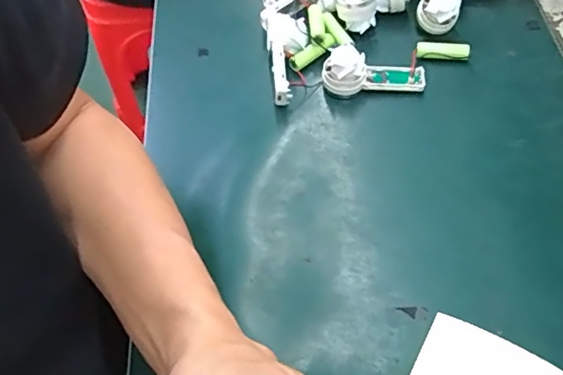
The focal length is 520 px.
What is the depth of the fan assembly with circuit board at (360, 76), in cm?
48.4
